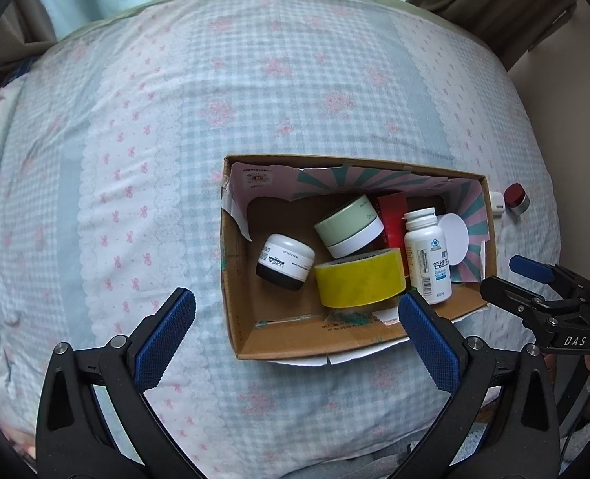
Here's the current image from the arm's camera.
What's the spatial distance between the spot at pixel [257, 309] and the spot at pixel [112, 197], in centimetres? 24.8 cm
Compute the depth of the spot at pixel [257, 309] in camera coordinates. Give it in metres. 0.278 m
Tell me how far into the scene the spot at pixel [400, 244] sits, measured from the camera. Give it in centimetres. 27.2 cm
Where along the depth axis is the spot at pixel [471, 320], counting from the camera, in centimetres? 32.4 cm
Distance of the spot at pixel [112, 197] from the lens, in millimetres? 261 mm
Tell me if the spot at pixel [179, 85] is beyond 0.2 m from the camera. Yes
